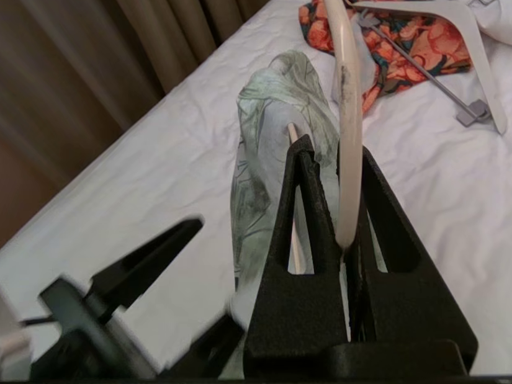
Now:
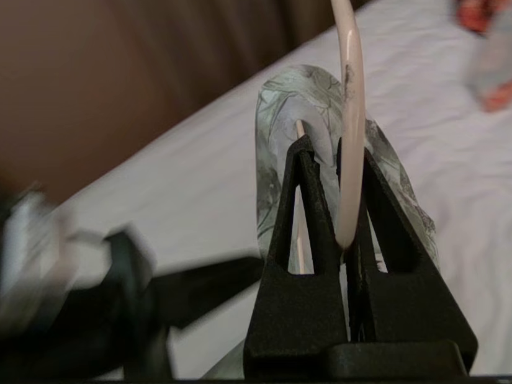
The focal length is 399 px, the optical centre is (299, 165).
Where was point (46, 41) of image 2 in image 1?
out of view
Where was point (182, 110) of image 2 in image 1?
[53, 185]
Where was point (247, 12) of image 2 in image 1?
[104, 68]
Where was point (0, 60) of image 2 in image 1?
out of view
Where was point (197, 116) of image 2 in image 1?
[67, 192]
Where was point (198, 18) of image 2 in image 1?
[49, 83]
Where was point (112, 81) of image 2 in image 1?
out of view
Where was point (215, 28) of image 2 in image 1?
[71, 91]
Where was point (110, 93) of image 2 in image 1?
out of view
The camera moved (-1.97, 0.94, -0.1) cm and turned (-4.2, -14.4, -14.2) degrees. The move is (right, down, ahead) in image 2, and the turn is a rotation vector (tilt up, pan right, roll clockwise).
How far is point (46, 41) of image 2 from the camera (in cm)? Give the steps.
Match in image 1: out of view, so can't triangulate
Estimated depth ≈ 130.8 cm
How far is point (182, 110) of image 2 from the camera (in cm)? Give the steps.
Match in image 1: (53, 185)
Lens distortion: small
Without the rotation = (53, 185) rotated by (4.2, 14.4, 14.2) degrees = (179, 112)
Disparity in x = 179 - 182 = -3 px, too small to triangulate
Estimated depth ≈ 172.2 cm
